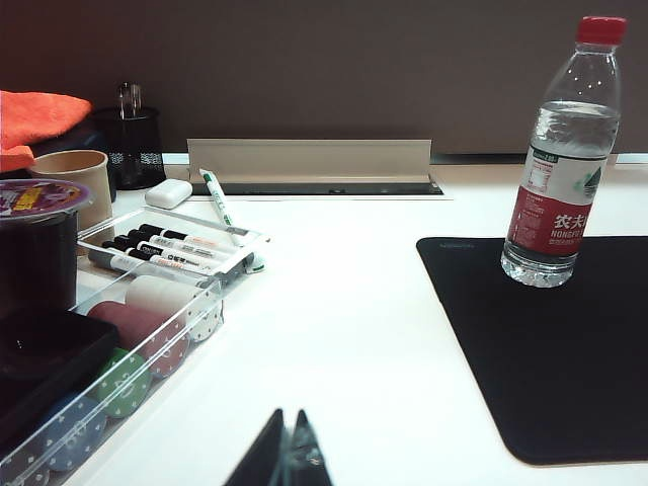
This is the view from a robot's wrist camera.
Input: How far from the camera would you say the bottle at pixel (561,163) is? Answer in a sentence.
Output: Its depth is about 14.6 in.
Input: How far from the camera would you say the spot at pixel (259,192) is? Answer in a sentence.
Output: Its depth is about 25.2 in.
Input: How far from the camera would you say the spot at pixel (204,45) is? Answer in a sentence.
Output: Its depth is about 25.7 in.
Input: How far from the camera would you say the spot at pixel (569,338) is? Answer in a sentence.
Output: Its depth is about 14.2 in.
